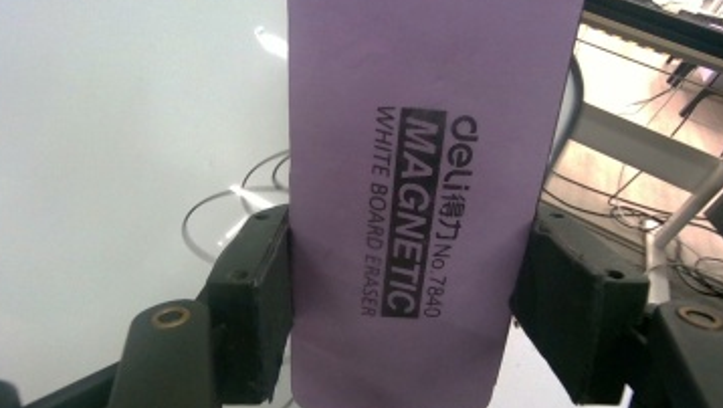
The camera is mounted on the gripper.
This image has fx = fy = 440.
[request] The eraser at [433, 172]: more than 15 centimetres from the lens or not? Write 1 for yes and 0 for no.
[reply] 0
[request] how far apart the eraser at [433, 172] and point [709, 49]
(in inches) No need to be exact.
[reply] 40 inches
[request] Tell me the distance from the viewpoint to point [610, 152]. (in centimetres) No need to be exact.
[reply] 159 centimetres
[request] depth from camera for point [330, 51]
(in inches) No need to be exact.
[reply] 3 inches
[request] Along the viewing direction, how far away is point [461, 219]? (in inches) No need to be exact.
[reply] 3 inches
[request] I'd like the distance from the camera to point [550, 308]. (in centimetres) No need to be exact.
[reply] 8 centimetres
